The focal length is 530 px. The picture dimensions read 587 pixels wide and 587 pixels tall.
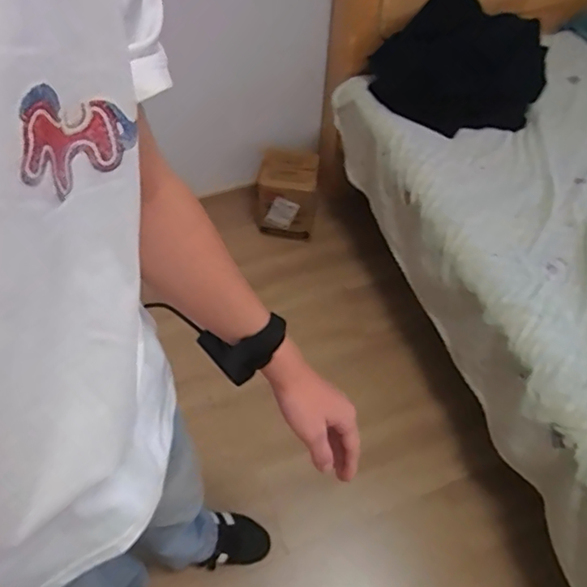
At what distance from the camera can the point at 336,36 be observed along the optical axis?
4.493ft

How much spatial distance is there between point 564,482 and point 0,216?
1071 millimetres

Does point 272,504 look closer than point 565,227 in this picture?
No

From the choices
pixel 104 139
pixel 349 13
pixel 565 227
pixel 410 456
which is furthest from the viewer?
pixel 410 456

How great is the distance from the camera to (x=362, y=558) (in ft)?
4.374

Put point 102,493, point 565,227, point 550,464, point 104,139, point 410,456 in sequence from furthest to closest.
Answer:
point 410,456 > point 565,227 > point 550,464 > point 102,493 > point 104,139

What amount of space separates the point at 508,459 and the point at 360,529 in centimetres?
44.3

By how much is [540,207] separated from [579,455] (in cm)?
56.4

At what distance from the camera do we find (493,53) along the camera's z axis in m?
1.310

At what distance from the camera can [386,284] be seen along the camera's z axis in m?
1.630

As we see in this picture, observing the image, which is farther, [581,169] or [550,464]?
[581,169]

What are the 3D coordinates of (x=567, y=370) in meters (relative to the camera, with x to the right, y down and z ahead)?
(0.498, 0.137, 0.968)

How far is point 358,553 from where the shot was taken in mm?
1339

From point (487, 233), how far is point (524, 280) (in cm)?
13.7

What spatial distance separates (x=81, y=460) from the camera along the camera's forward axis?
0.348 metres

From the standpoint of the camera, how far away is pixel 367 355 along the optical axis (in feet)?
5.334

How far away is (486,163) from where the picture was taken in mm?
1286

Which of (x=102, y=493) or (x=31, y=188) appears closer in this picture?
(x=31, y=188)

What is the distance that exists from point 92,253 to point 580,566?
106.1 centimetres

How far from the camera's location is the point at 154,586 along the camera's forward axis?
48.38 inches

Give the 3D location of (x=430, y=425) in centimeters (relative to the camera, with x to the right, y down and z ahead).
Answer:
(37.6, 35.8, 147.6)

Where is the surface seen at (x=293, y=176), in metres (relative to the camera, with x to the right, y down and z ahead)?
(-0.001, -0.364, 1.605)

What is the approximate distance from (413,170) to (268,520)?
93.4 centimetres
